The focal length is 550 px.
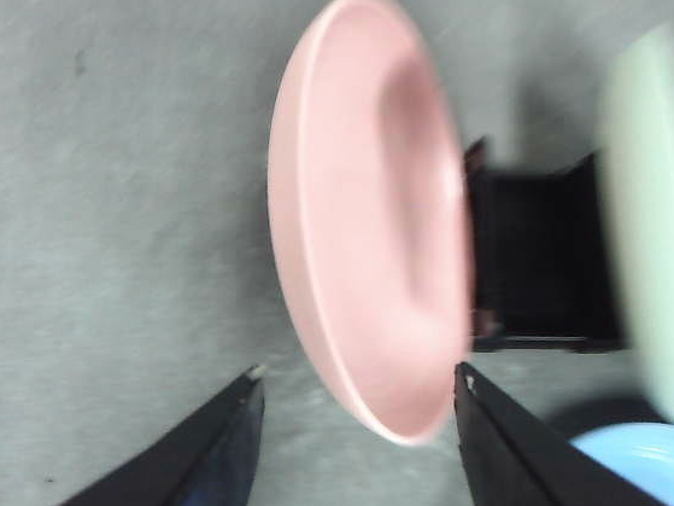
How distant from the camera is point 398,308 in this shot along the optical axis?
29.7cm

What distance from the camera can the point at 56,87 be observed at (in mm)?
354

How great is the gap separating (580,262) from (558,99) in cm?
12.2

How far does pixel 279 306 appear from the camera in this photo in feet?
1.11

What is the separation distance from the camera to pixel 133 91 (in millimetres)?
358

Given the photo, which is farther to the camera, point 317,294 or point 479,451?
point 317,294

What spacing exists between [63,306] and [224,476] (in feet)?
0.89

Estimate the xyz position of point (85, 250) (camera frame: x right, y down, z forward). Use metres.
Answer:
(-0.150, -0.001, 0.335)

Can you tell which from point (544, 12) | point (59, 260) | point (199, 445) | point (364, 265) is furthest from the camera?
point (544, 12)

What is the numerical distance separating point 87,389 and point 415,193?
22.0 cm

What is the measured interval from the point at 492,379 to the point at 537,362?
32 mm

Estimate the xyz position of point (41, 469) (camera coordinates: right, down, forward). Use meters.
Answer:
(-0.162, 0.119, 0.310)

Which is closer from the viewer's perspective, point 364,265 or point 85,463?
point 364,265

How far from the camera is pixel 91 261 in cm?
33.4

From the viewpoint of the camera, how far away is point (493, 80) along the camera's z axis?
38.2 cm

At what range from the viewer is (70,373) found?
32.1 cm

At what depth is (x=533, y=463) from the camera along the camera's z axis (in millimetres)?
80

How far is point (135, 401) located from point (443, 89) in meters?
0.28

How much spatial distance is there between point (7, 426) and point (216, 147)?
0.652ft

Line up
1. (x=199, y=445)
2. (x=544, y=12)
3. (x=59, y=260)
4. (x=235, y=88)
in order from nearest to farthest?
(x=199, y=445) < (x=59, y=260) < (x=235, y=88) < (x=544, y=12)

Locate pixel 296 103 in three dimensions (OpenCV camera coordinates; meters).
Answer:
(-0.013, -0.049, 0.181)

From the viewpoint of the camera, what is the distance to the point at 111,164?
34.7 centimetres
